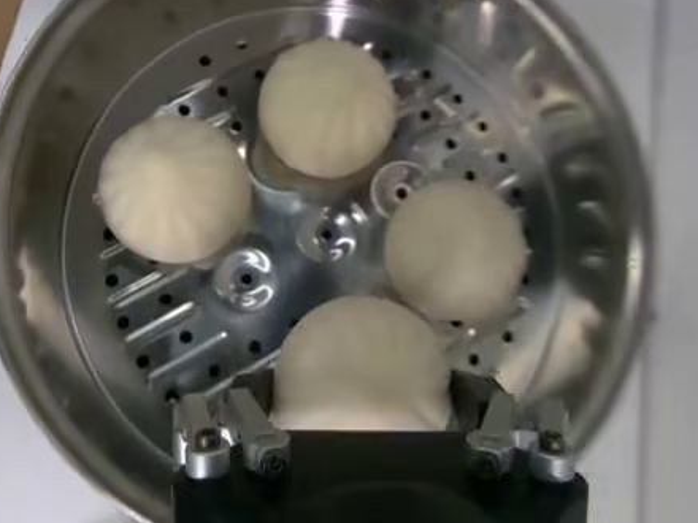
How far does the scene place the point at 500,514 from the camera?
0.134m

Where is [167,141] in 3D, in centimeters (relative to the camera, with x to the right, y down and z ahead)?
(-8.7, -5.7, 24.5)

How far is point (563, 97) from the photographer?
0.870 feet

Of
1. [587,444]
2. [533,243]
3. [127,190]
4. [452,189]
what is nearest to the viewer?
[587,444]

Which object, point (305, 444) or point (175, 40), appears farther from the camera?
point (175, 40)

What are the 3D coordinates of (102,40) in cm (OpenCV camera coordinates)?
(-12.0, -10.7, 24.7)

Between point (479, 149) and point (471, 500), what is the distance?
21.8cm

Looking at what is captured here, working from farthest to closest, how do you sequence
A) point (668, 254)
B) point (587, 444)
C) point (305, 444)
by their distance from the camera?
1. point (668, 254)
2. point (587, 444)
3. point (305, 444)

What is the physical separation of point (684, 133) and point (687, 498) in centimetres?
32.1

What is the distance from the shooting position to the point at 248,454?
14.7 centimetres

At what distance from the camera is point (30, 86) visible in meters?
0.219

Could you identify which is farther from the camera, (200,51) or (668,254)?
(668,254)

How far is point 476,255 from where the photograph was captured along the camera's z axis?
0.832 ft

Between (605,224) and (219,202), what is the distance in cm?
18.6

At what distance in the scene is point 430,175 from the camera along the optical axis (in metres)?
0.302

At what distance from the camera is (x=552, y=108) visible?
0.913 feet

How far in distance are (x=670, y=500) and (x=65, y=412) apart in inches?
17.75

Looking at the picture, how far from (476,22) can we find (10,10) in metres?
1.361

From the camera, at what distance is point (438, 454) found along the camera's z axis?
15.7cm

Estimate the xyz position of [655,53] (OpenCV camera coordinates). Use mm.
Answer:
(305, -207, 518)

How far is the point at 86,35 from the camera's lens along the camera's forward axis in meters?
0.234

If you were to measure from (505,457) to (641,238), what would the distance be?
0.137m

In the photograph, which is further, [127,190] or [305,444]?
[127,190]
